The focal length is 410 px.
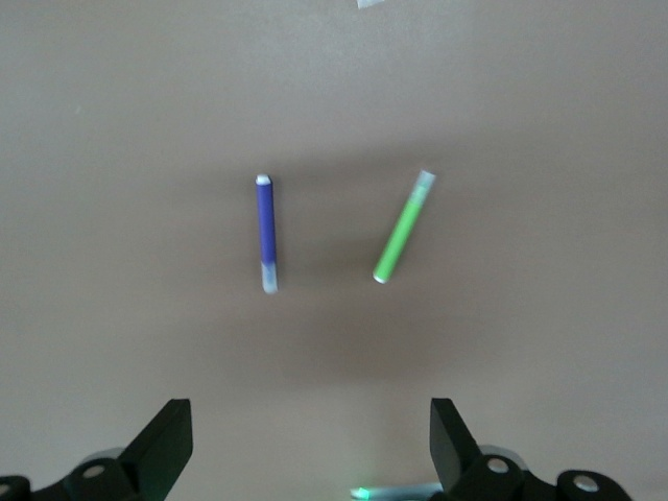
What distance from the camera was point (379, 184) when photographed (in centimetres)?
42.4

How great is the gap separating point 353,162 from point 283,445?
40.8cm

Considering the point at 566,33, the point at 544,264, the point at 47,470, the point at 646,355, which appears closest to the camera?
the point at 566,33

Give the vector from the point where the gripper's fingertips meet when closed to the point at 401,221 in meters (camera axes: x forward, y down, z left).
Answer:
(0.268, -0.098, -0.079)

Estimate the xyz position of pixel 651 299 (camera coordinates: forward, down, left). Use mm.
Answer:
(471, 52, -370)

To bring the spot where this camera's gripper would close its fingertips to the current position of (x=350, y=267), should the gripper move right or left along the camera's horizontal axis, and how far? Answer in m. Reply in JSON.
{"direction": "right", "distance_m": 0.025}

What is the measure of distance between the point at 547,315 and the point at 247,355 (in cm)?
37.1

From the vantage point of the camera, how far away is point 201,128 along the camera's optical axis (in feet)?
1.326

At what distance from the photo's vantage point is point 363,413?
0.547 metres

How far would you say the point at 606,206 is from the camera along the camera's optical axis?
1.407 ft

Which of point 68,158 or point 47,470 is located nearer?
point 68,158

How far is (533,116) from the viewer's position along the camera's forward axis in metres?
0.395

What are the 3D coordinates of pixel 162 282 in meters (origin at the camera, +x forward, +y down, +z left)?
(0.473, 0.032, 0.205)

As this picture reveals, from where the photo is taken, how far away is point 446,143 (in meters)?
0.406

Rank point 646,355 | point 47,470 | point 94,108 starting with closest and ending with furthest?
point 94,108, point 646,355, point 47,470

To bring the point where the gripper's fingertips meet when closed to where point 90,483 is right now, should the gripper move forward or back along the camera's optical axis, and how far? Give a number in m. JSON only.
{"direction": "back", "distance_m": 0.066}

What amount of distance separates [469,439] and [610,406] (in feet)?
1.806

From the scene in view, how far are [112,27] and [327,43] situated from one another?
0.199m

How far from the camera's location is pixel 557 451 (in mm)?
569

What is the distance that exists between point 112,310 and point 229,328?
0.470ft

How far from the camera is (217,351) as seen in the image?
1.674ft

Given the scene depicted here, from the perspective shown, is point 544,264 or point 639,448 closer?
point 544,264

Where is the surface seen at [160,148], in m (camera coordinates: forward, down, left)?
(0.412, -0.109, 0.181)

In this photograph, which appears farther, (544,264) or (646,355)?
(646,355)

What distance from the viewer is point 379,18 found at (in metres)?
0.364

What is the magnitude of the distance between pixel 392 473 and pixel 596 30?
0.592 metres

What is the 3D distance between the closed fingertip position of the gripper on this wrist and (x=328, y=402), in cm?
39.9
